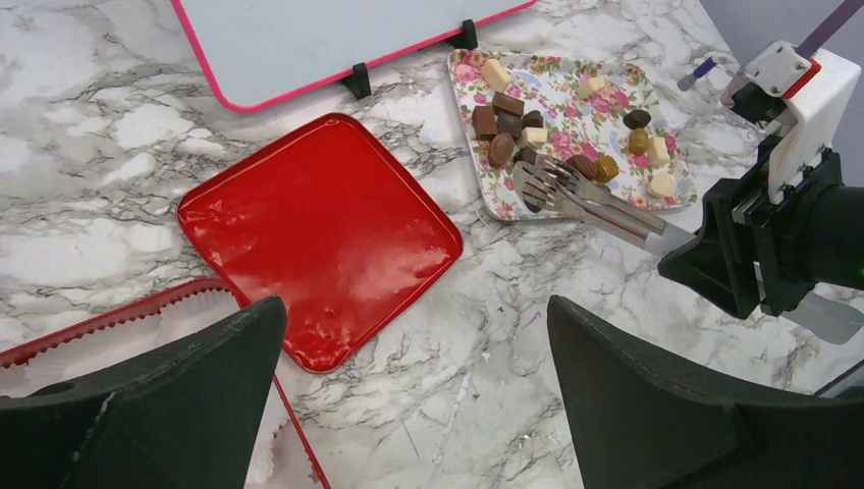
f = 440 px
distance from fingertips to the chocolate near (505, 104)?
38.9 centimetres
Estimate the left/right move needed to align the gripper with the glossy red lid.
Left 9.5 centimetres
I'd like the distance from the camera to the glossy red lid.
38.2 centimetres
